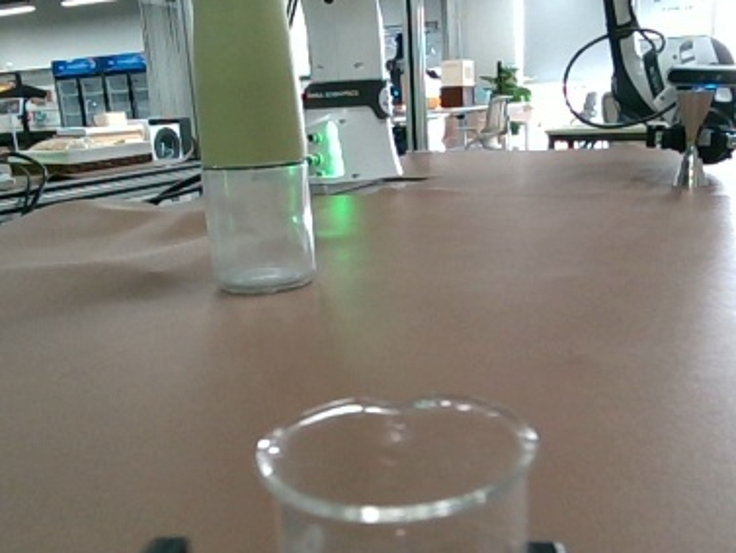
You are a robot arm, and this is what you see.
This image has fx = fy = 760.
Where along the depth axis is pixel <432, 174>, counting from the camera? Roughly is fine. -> 121 centimetres or so.
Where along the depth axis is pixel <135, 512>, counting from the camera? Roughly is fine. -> 24 centimetres or so.
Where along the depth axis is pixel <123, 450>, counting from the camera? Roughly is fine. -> 28 centimetres or so.
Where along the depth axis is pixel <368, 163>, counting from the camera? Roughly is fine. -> 108 centimetres or so.
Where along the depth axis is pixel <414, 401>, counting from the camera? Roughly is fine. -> 30 centimetres or so.
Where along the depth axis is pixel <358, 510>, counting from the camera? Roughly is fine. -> 13 centimetres or so.
